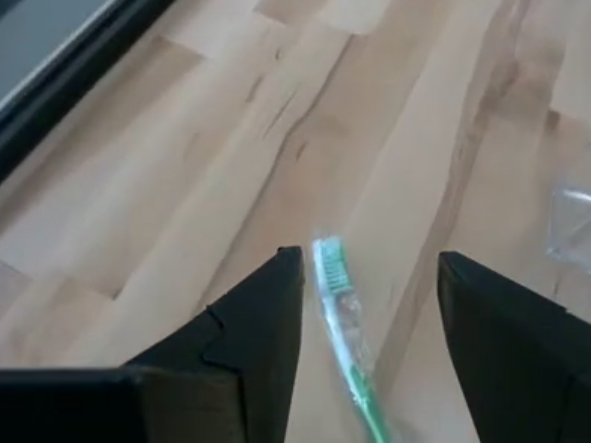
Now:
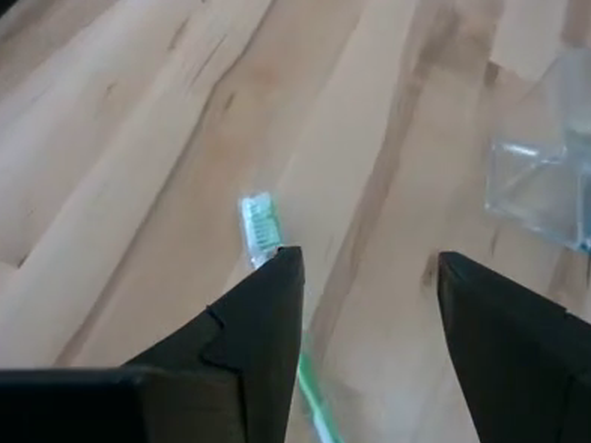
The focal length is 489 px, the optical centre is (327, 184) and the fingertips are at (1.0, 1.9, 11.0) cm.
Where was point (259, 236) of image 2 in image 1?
[329, 277]
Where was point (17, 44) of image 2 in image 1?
[119, 97]
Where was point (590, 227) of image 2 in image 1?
out of view
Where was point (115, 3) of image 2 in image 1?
[200, 61]
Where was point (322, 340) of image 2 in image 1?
[387, 382]
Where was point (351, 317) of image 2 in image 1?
[414, 359]
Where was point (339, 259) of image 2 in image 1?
[402, 301]
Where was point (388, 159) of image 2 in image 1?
[451, 206]
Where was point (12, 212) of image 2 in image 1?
[109, 250]
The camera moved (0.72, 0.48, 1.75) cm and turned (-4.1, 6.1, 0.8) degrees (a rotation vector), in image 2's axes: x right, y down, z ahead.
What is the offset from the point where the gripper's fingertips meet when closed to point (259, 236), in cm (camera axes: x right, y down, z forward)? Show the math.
Same point in image 1: (329, 277)
Lens distortion: small
With the camera's turn undone = (329, 277) rotated by (4.1, -6.1, -0.8) degrees = (278, 242)
Shift in x = 278 − 259 = 19 px
Pixels from centre = 278 − 327 = -49 px
Depth = (focal length × move right − pixels from centre × move ahead) ÷ shift = (489 × 0.72 − (-49) × 1.75) ÷ 19 = (352.08 − (-85.75)) ÷ 19 = 437.83 ÷ 19 = 23.0 cm
Right of the camera = (x − centre x) × depth ÷ focal length = (259 − 327) × 23.0 ÷ 489 = -3.2 cm
Down from the camera = (y − centre y) × depth ÷ focal length = (236 − 184) × 23.0 ÷ 489 = 2.4 cm
From the fingertips = (right, down, depth) − fingertips = (-3.2, 2.4, 23.0) − (1.0, 1.9, 11.0) = (-4.2, 0.5, 12.0) cm
Would the fingertips close on that exact spot? no
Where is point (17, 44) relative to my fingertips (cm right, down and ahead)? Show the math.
Same point in image 1: (119, 97)
Lens distortion: small
With the camera's turn undone = (119, 97) rotated by (4.1, -6.1, -0.8) degrees = (49, 58)
Shift in x = 49 − 17 = 32 px
Pixels from centre = 49 − 327 = -278 px
Depth = (focal length × move right − pixels from centre × move ahead) ÷ shift = (489 × 0.72 − (-278) × 1.75) ÷ 32 = (352.08 − (-486.5)) ÷ 32 = 838.58 ÷ 32 = 26.2 cm
Right of the camera ≈ -16.9 cm
Down from the camera ≈ -7.7 cm
From the fingertips = (right, down, depth) − fingertips = (-16.9, -7.7, 26.2) − (1.0, 1.9, 11.0) = (-17.9, -9.6, 15.2) cm
Would the fingertips close on that exact spot? no
